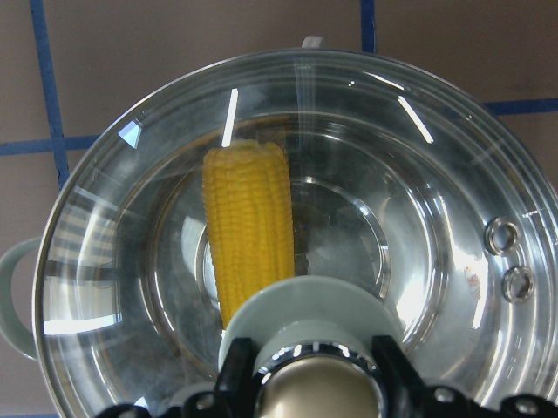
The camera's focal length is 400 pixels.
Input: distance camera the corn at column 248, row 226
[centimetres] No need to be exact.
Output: 22
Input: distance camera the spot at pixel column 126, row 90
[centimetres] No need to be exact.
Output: 30
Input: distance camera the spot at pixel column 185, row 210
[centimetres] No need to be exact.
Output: 24
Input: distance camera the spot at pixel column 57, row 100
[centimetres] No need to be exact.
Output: 30
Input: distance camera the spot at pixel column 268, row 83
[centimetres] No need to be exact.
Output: 18
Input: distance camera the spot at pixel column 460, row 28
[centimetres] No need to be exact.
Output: 29
